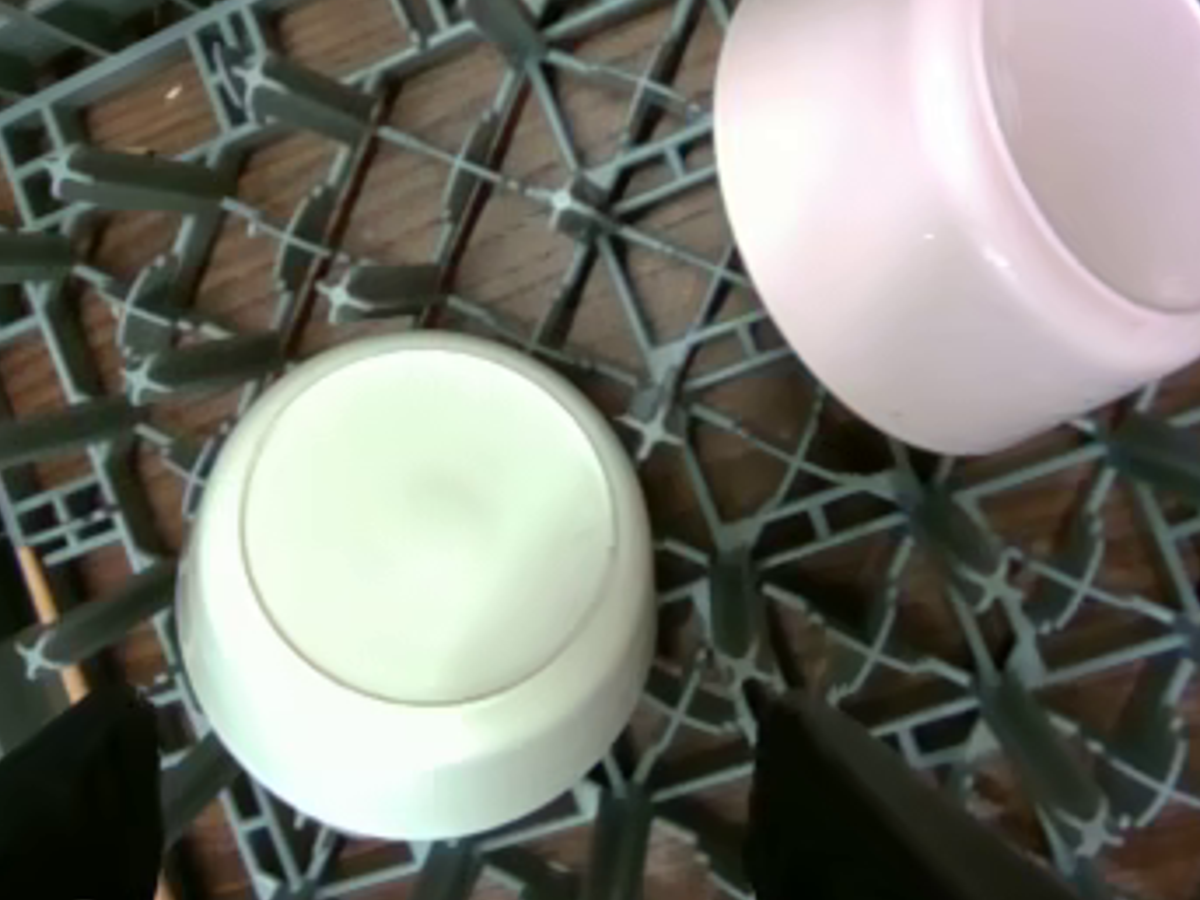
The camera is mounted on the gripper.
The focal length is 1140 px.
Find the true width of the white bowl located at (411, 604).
10.1 centimetres
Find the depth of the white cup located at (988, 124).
19.0 centimetres
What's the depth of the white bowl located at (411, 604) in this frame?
23.5 centimetres
